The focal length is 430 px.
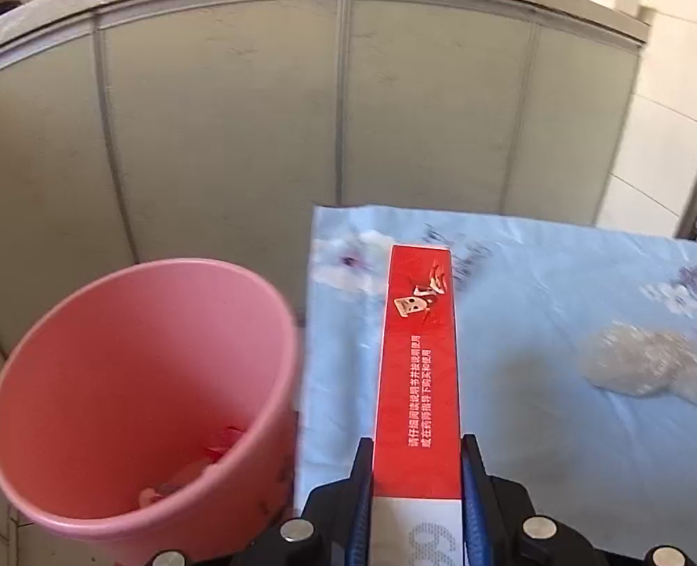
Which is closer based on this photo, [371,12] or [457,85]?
[371,12]

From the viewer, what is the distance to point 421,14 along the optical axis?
63.9 cm

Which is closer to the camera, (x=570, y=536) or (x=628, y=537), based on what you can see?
(x=570, y=536)

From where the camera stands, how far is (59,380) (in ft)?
0.898

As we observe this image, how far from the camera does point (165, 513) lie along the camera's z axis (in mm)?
154

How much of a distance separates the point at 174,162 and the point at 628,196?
108.5 centimetres

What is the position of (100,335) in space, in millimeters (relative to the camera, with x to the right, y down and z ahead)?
(-208, 35, 310)

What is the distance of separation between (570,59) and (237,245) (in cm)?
80.7

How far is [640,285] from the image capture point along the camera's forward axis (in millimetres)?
315

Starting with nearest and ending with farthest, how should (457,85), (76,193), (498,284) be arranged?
(498,284) < (76,193) < (457,85)

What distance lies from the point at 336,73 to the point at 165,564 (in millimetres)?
729

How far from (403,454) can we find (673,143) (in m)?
1.105

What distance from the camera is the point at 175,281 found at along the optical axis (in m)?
0.323

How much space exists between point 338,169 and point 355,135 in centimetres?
7.1

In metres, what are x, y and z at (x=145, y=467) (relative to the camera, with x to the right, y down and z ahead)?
(-0.207, 0.169, 0.357)

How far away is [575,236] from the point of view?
0.360m

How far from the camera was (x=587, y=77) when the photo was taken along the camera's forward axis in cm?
80.2

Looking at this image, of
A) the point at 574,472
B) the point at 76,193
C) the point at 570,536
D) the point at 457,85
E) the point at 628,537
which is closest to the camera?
the point at 570,536

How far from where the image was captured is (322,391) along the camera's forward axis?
21.9cm

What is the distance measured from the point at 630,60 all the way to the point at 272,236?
3.147 feet

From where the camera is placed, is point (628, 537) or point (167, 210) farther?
point (167, 210)

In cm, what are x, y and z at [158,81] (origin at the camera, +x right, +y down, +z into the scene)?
(-30.7, -32.0, 57.2)

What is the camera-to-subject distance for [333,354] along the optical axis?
24.2 cm
